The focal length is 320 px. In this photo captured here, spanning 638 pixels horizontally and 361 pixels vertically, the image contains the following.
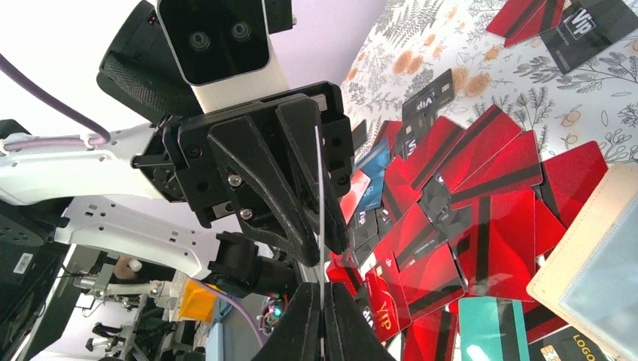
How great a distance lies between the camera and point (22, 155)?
304mm

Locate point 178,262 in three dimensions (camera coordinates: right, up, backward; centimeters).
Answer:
(-19.9, -11.0, -45.0)

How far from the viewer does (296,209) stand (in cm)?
12.2

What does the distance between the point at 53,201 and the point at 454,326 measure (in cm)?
45.6

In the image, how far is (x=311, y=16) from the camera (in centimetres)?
67.3

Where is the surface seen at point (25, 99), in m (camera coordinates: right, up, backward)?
(-0.543, 0.154, -0.590)

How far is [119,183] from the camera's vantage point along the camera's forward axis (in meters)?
0.299

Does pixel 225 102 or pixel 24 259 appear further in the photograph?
pixel 24 259

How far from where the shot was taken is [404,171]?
407 mm

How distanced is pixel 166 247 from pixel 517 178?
423mm

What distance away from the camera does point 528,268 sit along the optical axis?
238mm

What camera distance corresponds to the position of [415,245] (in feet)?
1.138

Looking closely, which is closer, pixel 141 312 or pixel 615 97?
pixel 615 97

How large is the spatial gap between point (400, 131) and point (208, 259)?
0.330m

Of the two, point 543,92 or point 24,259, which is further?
point 24,259

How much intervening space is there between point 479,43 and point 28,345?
46.89 inches

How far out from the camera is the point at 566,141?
0.818 ft

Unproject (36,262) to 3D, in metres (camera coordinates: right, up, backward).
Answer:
(-0.720, -0.200, -0.810)

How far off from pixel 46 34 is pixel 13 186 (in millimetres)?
432

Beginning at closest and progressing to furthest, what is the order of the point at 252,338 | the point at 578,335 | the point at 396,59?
the point at 578,335 → the point at 396,59 → the point at 252,338

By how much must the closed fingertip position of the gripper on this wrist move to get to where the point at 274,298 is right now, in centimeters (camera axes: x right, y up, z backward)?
(-8.1, -16.2, -45.5)

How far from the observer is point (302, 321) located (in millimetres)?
68

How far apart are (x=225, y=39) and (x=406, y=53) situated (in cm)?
43.3

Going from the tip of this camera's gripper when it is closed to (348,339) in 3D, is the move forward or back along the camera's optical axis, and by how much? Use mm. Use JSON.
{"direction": "back", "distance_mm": 35}

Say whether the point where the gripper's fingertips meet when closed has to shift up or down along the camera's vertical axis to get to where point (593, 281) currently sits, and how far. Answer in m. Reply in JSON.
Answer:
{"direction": "down", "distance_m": 0.026}

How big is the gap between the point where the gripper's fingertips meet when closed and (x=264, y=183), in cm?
5.3

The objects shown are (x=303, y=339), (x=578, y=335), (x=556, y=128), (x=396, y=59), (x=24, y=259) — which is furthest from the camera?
(x=24, y=259)
